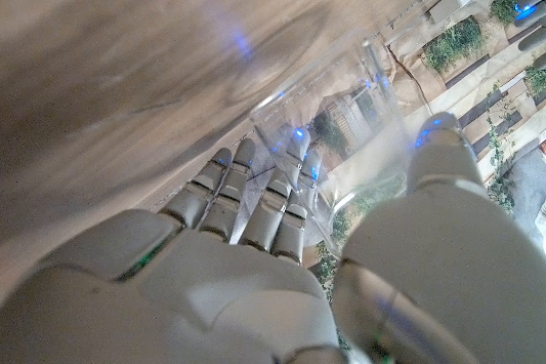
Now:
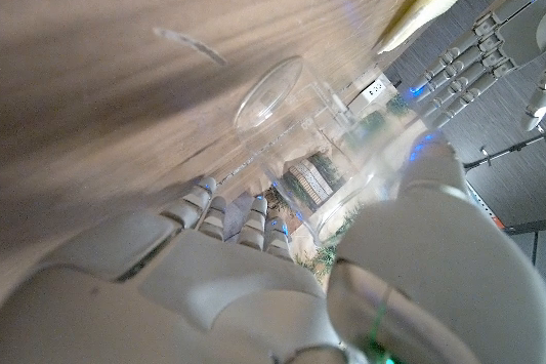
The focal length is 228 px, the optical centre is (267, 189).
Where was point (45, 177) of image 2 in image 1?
[37, 223]
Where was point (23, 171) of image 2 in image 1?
[14, 231]
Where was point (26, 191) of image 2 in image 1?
[27, 233]
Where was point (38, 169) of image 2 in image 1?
[26, 224]
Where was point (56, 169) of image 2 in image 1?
[43, 217]
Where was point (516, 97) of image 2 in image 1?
out of view
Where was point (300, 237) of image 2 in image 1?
[334, 178]
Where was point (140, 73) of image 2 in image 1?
[76, 157]
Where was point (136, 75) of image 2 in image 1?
[72, 161]
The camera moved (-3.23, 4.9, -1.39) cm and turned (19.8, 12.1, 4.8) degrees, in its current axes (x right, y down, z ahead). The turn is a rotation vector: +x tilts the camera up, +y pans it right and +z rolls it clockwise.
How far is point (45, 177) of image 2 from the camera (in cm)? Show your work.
In image 1: (37, 223)
Lens distortion: small
With the camera's turn undone = (37, 223) rotated by (-19.8, -12.1, -4.8) degrees = (-139, 375)
Parallax in y = 375 - 177 = 198 px
Pixels from centre = 375 - 189 = 186 px
Depth = (focal length · move down - pixels from centre · move ahead) / parallax = (228 · 4.9 - 186 · (-1.39)) / 198 = (1117.2 - (-258.54)) / 198 = 1375.74 / 198 = 6.9 cm
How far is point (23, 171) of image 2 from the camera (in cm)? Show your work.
In image 1: (14, 231)
Lens distortion: small
With the camera's turn undone = (14, 231) rotated by (-19.8, -12.1, -4.8) degrees = (-196, 399)
Parallax in y = 399 - 171 = 228 px
Pixels from centre = 399 - 189 = 210 px
Depth = (focal length · move down - pixels from centre · move ahead) / parallax = (228 · 4.9 - 210 · (-1.39)) / 228 = (1117.2 - (-291.9)) / 228 = 1409.1 / 228 = 6.2 cm
